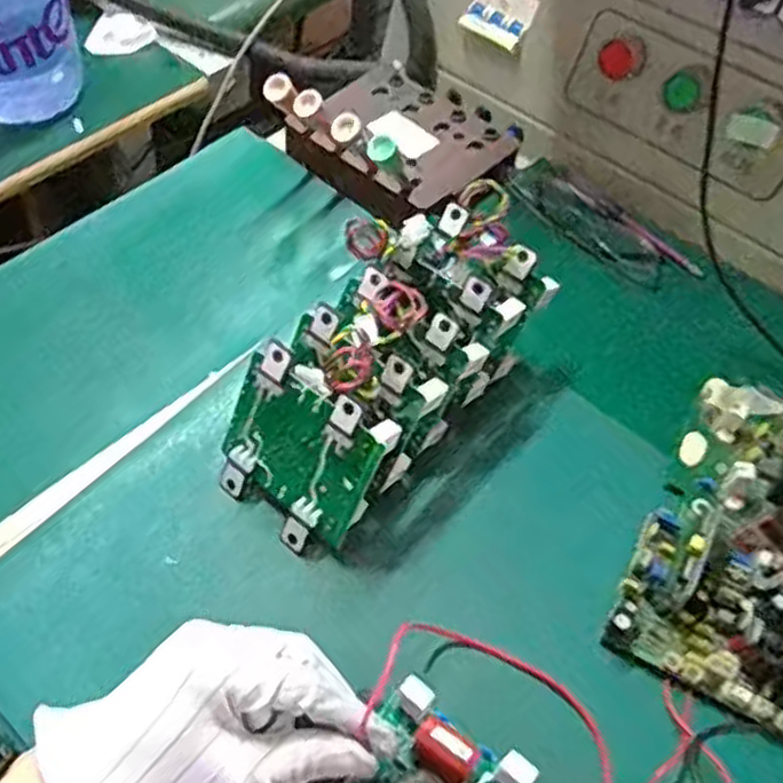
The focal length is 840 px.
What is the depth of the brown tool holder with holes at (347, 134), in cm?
63.1
